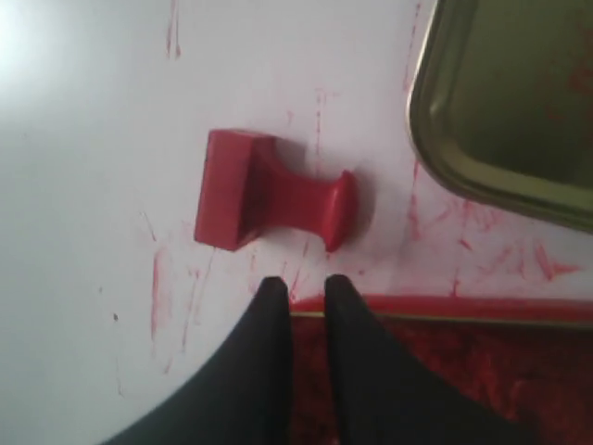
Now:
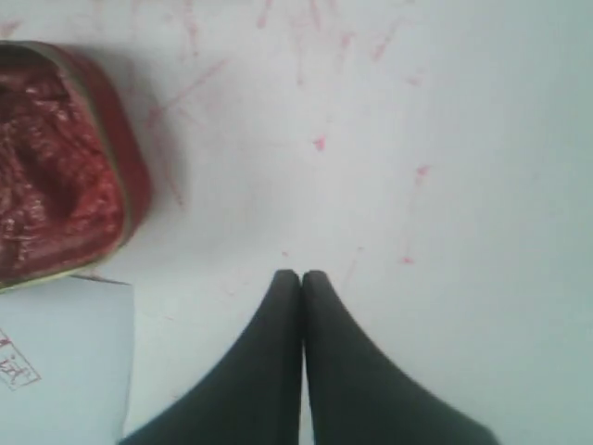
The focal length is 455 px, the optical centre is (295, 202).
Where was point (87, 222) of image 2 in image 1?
out of view
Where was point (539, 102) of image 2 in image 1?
out of view
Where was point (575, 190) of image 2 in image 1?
out of view
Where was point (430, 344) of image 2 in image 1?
out of view
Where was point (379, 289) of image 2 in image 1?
out of view
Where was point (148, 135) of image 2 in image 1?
out of view
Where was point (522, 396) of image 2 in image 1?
out of view
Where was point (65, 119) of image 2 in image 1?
out of view
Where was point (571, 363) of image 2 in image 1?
out of view
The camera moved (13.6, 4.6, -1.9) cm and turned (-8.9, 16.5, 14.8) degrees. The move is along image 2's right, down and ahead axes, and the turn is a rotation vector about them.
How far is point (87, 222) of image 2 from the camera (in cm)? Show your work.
Same point in image 1: out of view, so can't triangulate
Depth ≈ 17.9 cm
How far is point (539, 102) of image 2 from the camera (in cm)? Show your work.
Same point in image 1: out of view, so can't triangulate
Depth ≈ 16.3 cm
